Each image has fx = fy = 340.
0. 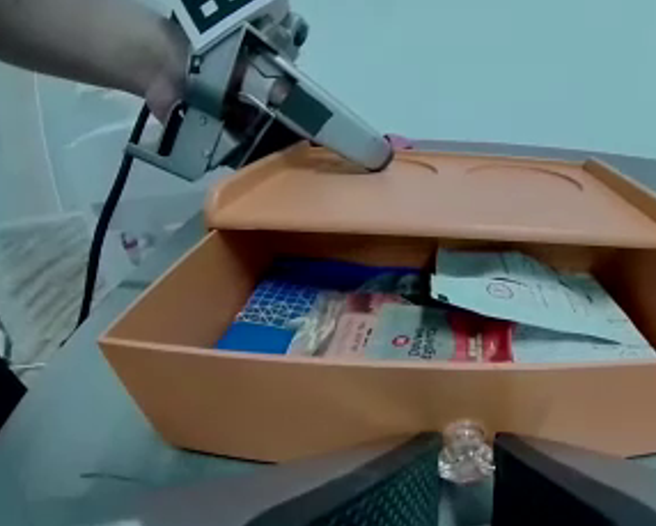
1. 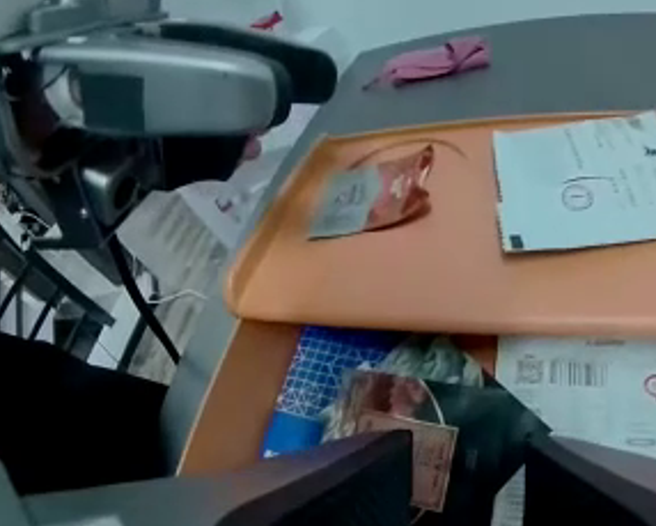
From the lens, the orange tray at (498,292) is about 0.115 m away.
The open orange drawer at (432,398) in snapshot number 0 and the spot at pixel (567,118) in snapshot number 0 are 0.856 m apart.
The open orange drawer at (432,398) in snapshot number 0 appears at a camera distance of 0.104 m.
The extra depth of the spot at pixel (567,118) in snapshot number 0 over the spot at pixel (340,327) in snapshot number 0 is 0.496 m.
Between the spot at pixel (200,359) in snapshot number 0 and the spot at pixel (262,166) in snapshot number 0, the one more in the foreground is the spot at pixel (200,359) in snapshot number 0.
